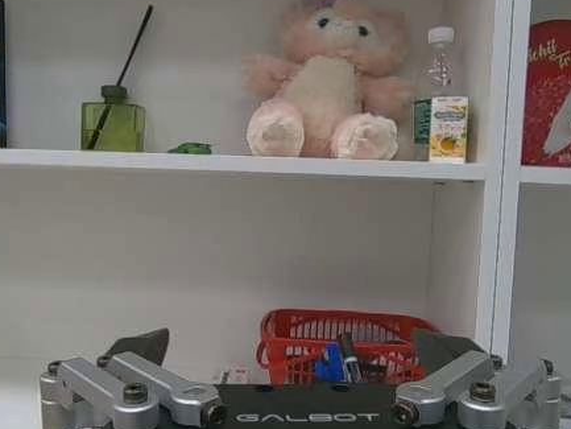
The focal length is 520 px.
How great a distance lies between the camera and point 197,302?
85.4cm

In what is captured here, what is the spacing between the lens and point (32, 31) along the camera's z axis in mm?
843

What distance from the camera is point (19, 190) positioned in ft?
2.821

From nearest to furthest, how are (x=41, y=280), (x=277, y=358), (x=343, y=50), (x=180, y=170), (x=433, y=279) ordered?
(x=180, y=170), (x=277, y=358), (x=343, y=50), (x=433, y=279), (x=41, y=280)

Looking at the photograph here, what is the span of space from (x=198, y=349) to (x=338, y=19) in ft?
1.829

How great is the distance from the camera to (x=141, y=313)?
85.9cm

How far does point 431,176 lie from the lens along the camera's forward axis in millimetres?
598

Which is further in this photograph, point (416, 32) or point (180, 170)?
point (416, 32)

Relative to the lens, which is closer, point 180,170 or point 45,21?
point 180,170

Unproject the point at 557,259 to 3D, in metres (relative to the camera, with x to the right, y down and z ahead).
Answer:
(0.428, 0.071, 0.832)

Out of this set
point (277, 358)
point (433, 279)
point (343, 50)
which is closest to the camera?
point (277, 358)

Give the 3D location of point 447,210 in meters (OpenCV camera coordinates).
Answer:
(0.230, -0.005, 0.747)

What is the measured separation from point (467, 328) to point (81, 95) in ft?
2.244

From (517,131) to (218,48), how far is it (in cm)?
47.6

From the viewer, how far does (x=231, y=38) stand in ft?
2.738

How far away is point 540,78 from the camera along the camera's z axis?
2.445 feet

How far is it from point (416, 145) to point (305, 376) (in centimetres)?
33.6

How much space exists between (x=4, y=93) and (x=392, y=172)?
2.130 ft

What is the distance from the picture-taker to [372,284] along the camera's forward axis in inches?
33.19

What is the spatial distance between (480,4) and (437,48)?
2.82 inches

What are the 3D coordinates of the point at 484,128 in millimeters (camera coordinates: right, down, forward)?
(229, -99, 607)

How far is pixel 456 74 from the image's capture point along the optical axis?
67.4cm
